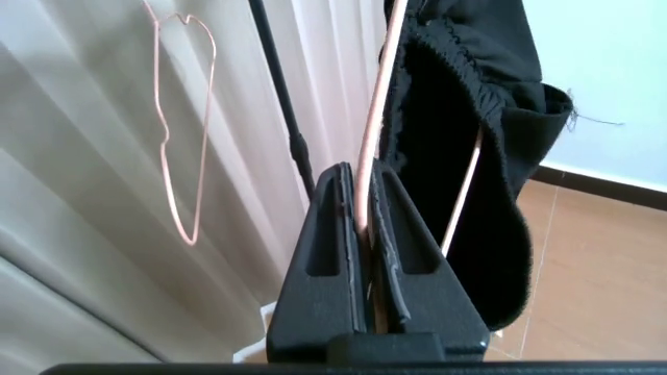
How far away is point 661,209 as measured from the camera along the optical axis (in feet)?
4.348

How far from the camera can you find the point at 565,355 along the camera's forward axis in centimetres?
104.5

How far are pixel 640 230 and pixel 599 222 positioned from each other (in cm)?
12.7

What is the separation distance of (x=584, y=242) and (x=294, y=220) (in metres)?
1.131

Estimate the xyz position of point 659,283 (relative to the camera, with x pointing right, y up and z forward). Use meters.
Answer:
(1.122, -0.324, 1.135)

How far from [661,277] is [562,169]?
1.761ft

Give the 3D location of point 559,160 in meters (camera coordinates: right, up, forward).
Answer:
(1.019, 0.123, 1.483)

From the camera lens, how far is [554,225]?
1389 millimetres

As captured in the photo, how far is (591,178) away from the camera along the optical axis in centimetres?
143.1

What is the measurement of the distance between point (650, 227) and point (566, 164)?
376 mm

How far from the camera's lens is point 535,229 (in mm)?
1401

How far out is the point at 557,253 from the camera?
1297 mm

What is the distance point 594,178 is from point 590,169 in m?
0.043

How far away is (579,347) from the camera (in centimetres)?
104.5

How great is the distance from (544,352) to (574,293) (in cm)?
26.1

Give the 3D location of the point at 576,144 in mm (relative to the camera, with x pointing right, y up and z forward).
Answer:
(1037, 187, 1398)

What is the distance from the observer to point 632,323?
1.066 metres

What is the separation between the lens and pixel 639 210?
4.440 ft
